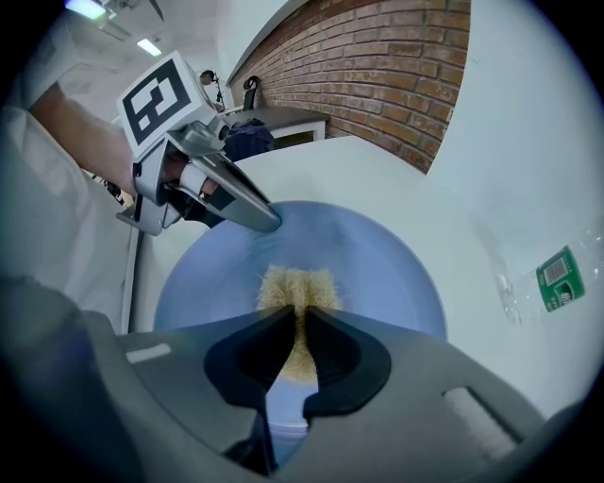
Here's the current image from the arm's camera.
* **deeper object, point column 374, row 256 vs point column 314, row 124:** point column 314, row 124
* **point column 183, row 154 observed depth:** 8 centimeters
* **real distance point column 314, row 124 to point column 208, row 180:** 79 centimeters
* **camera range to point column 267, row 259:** 16 centimeters
